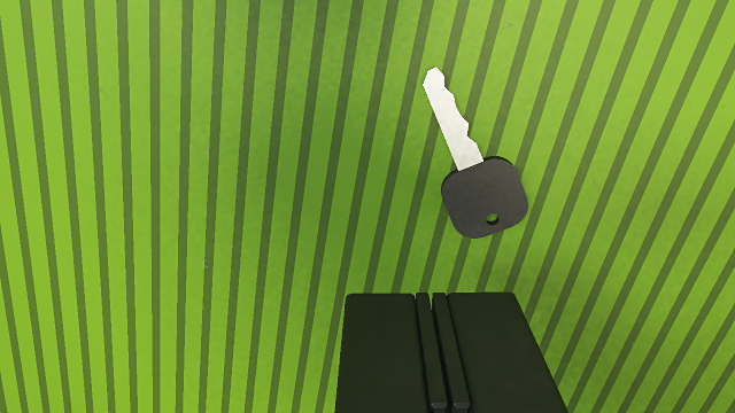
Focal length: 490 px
- less depth (point [47, 281] vs the key at pixel [473, 173]): the key at pixel [473, 173]
- distance from the key at pixel [473, 173] to point [69, 41]: 5 inches
- point [106, 311] or point [469, 6] nearer camera: point [469, 6]
- point [579, 91] camera range: 6 inches
- true distance point [436, 216] to point [579, 91]: 2 inches
